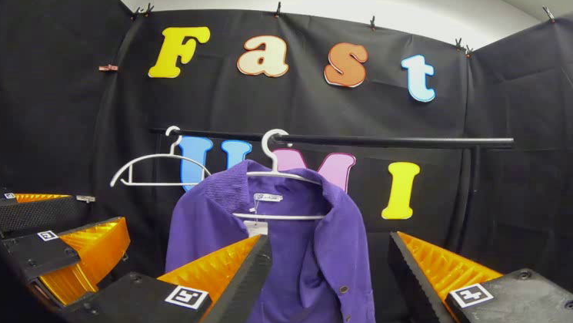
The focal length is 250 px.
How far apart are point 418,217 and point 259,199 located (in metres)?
0.916

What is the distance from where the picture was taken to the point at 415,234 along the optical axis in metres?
1.060

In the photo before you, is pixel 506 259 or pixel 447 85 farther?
pixel 447 85

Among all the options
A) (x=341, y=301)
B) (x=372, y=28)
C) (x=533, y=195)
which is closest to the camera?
(x=341, y=301)

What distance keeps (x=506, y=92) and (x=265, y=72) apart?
120.7cm

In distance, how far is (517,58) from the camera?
710 millimetres

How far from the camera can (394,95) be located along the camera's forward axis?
3.413 feet

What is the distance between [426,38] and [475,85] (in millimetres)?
431

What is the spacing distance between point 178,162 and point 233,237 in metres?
0.715

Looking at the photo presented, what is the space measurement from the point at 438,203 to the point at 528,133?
0.604 metres

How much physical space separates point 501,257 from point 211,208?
3.976ft

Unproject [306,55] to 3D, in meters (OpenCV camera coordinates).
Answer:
(0.080, -0.554, 1.039)

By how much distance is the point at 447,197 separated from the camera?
1070mm

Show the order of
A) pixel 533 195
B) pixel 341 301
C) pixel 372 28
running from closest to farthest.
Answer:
pixel 341 301
pixel 533 195
pixel 372 28

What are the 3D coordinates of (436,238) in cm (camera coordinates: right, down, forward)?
(75.4, 49.4, 106.7)

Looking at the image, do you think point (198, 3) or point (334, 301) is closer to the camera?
point (334, 301)

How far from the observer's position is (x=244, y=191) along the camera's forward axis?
0.430 meters

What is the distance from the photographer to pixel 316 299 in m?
0.509

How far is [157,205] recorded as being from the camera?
1048mm

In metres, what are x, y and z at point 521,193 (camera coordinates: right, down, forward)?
(1.008, 0.216, 0.708)

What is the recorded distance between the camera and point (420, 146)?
341mm

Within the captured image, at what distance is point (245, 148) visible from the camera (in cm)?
101.5

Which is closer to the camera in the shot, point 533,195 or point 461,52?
point 533,195
